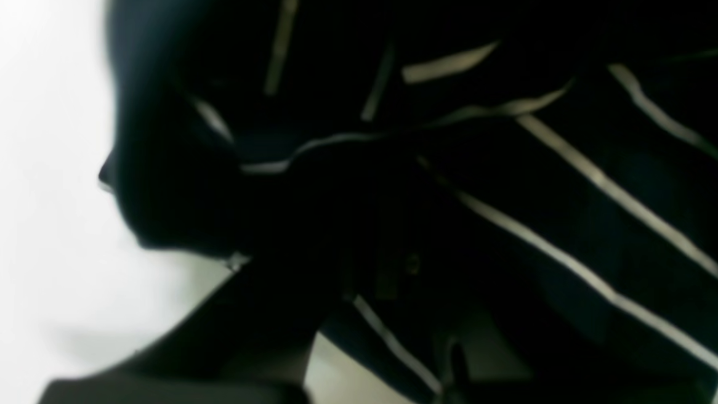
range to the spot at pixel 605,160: 10.5 centimetres.
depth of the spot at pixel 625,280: 10.9 centimetres.
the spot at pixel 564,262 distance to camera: 10.8 centimetres.
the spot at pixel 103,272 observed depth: 13.4 centimetres.
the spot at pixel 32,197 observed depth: 13.8 centimetres.
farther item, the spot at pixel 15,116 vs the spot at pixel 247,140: The spot at pixel 15,116.
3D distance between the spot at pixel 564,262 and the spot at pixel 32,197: 20.1 centimetres.
